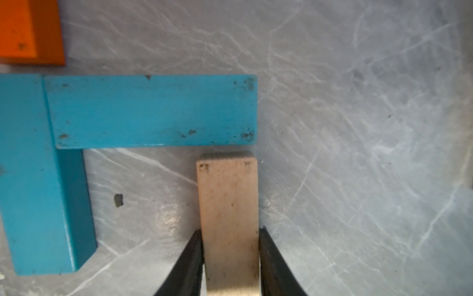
Q1. Sighting down the gripper, is the tan plank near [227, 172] within 20 millimetres of that line? Reply YES or NO.
A1. NO

Q2. How far must the arm move sideways so the gripper is aligned with the orange block?
A2. 81 millimetres to the left

